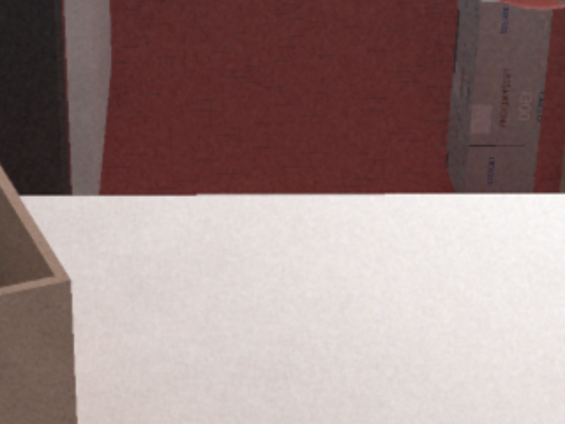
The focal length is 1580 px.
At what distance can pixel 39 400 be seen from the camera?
0.609m

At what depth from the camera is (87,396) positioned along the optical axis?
2.385 feet

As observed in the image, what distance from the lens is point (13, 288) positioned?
0.583 metres

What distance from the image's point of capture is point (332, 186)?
9.365ft

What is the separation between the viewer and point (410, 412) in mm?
725

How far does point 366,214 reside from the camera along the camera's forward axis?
0.880m
